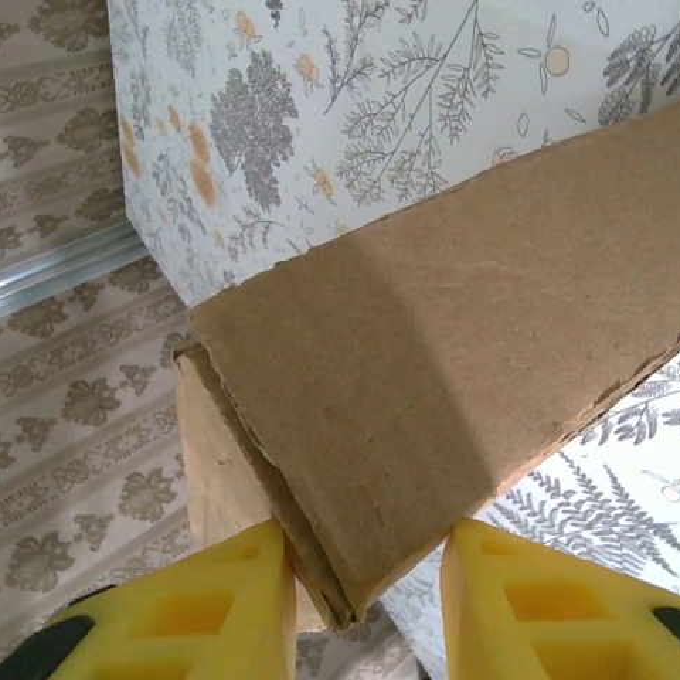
The paper box at pixel column 411, row 361 within 8cm of the fingers' ends? (Y/N)
Y
